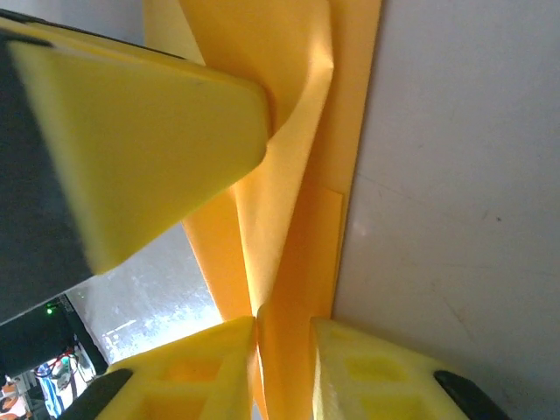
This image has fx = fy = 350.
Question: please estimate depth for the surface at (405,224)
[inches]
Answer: roughly 2.9 in

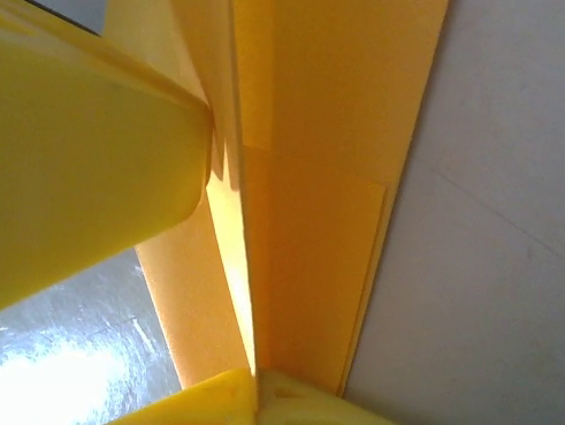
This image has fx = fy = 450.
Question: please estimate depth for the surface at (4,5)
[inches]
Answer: roughly 2.4 in

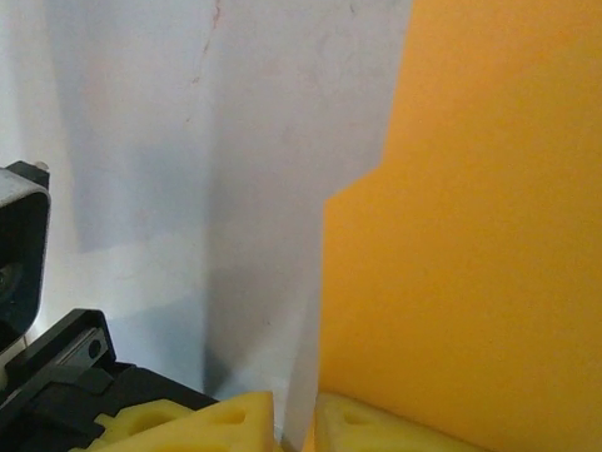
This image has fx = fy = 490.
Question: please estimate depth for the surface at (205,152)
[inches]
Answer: roughly 5.2 in

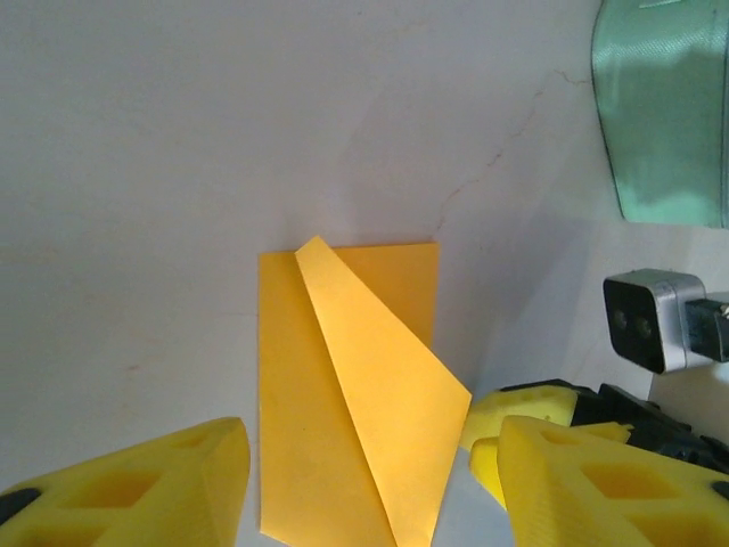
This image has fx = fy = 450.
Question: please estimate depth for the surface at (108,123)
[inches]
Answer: roughly 4.2 in

